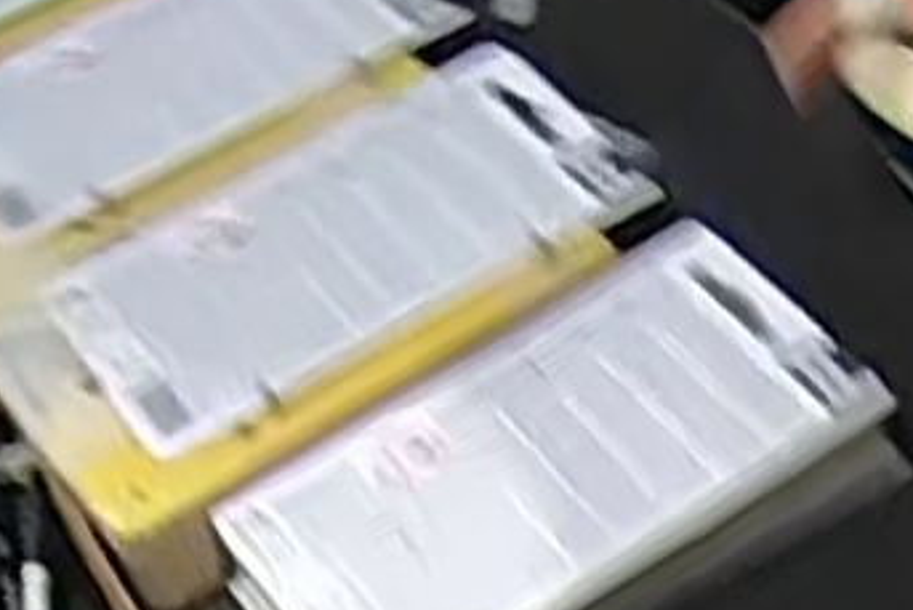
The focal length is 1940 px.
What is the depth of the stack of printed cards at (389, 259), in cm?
59.9
